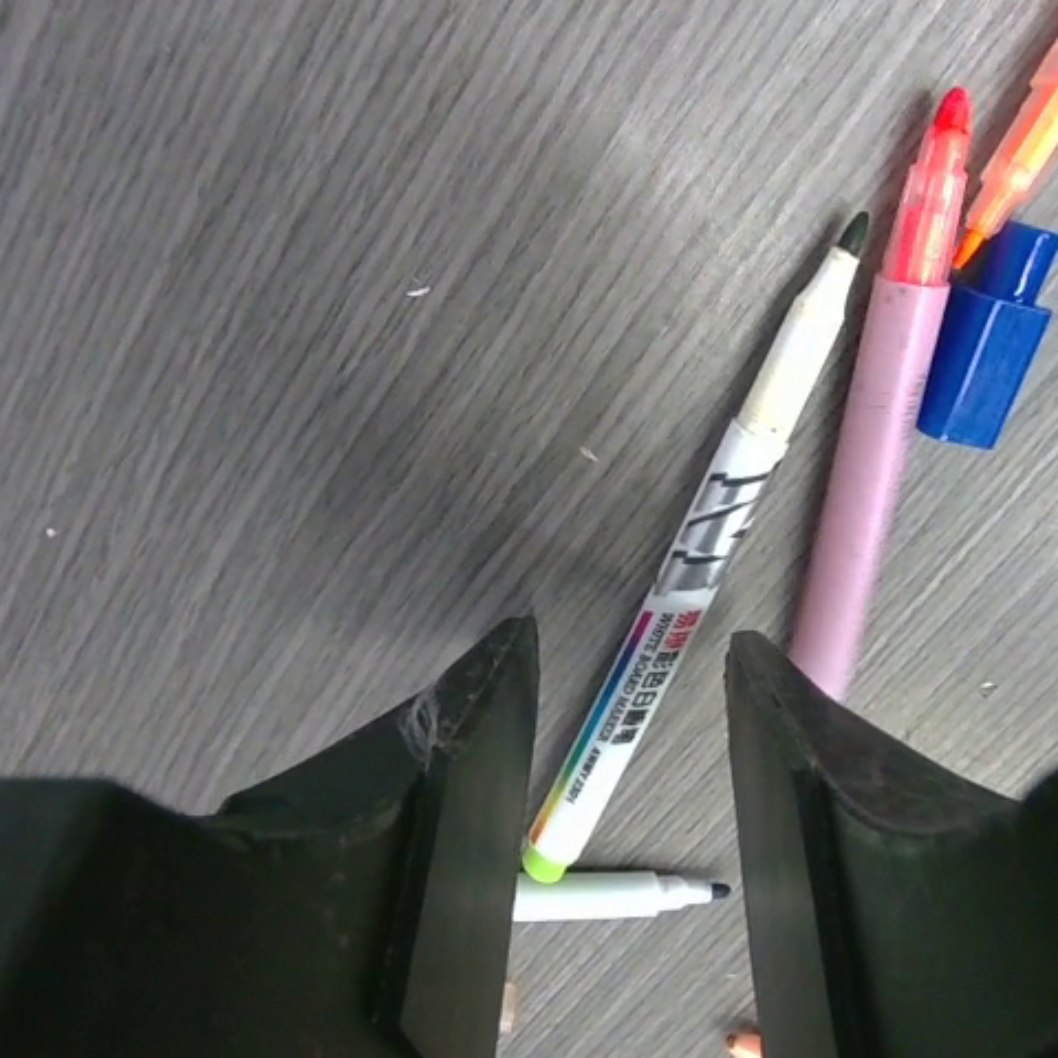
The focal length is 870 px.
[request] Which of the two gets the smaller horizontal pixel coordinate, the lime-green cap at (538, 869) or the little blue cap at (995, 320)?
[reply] the lime-green cap
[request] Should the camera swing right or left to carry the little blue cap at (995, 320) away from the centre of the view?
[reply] left
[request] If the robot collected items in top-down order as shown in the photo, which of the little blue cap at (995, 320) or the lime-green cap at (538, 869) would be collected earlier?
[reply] the little blue cap
